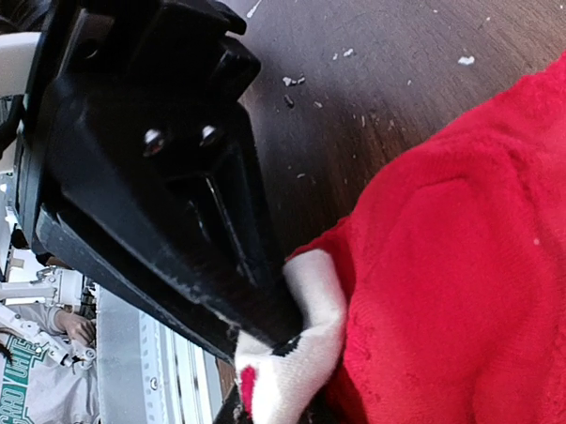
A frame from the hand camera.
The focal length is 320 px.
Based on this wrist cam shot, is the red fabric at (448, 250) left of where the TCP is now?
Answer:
no
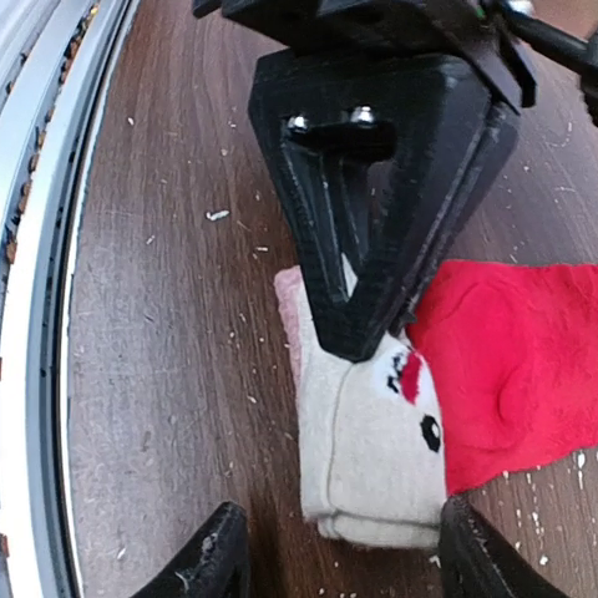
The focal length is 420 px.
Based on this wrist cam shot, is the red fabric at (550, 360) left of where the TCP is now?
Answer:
no
